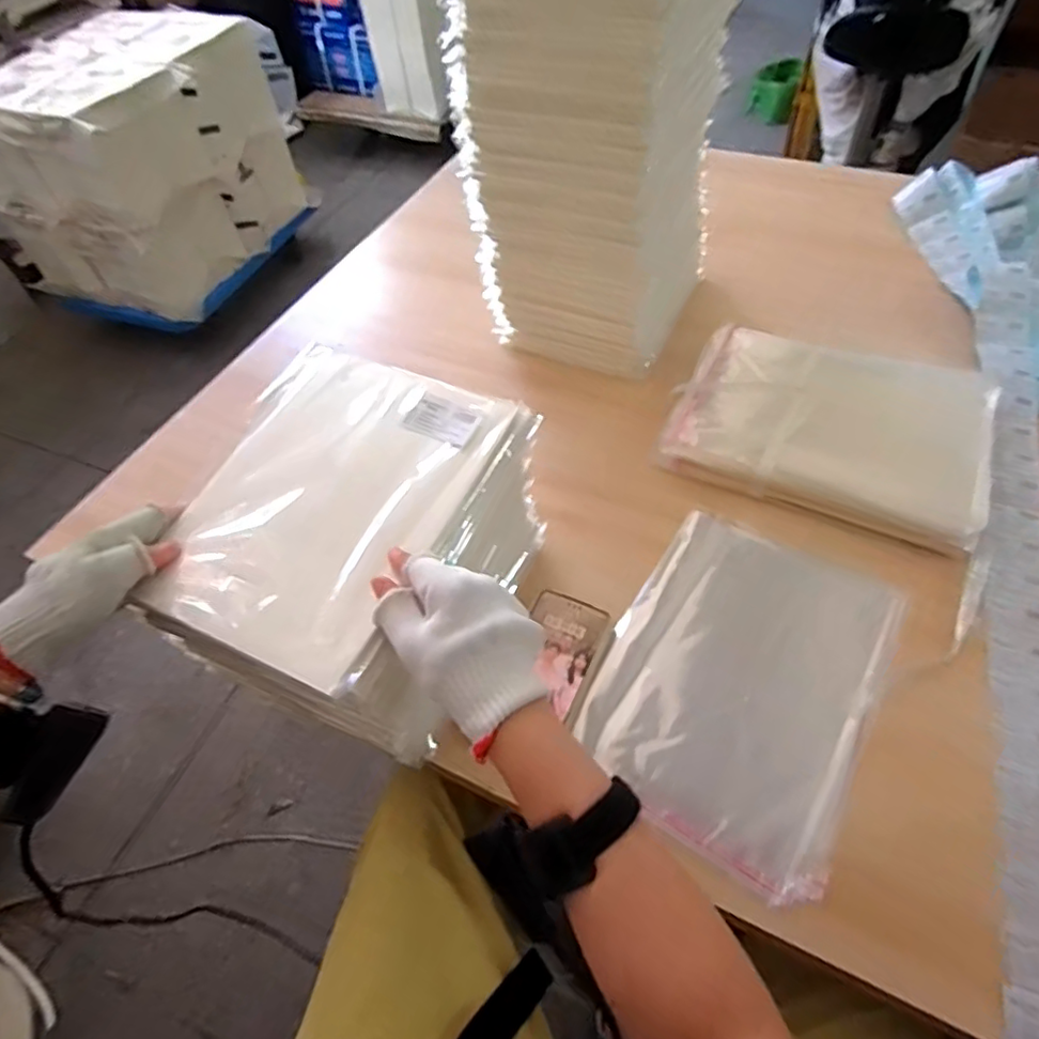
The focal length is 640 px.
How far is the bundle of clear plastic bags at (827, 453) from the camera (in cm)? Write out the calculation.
Opposite edges: (679, 390), (990, 486)
Actual span ~ 37.9 cm
Span in the image = sqrt((990 - 679)**2 + (486 - 390)**2) = 325 px
Depth = focal length * actual span / span in the image = 640 * 37.9 / 325 = 74.6 cm
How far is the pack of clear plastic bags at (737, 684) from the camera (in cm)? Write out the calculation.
Opposite edges: (802, 551), (687, 847)
Actual span ~ 29.7 cm
Span in the image = sqrt((802 - 687)**2 + (847 - 551)**2) = 318 px
Depth = focal length * actual span / span in the image = 640 * 29.7 / 318 = 59.8 cm
